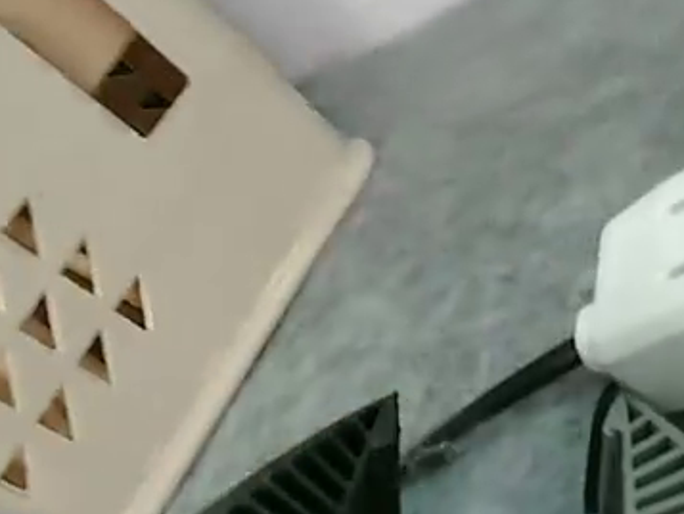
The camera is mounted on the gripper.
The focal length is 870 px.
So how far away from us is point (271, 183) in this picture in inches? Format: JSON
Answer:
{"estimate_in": 13.0}
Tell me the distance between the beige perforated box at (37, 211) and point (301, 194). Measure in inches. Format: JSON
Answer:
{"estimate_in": 3.7}
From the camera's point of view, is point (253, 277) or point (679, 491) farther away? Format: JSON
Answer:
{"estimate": "point (253, 277)"}
